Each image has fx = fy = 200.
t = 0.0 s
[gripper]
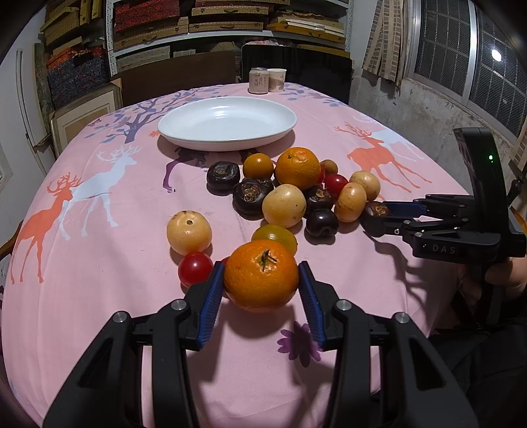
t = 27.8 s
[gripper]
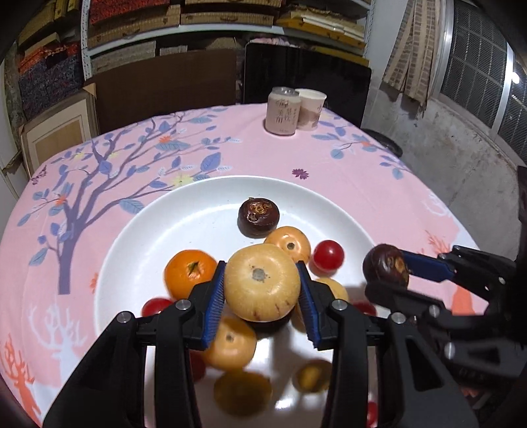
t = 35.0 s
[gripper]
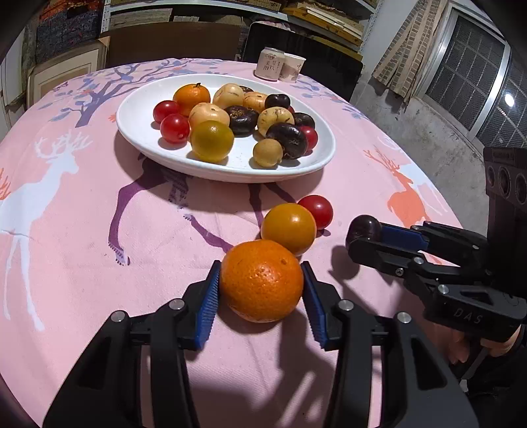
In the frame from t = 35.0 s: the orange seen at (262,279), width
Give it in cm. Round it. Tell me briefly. Looks like 4 centimetres.
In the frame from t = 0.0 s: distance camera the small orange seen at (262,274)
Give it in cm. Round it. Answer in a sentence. It's about 10 centimetres away.
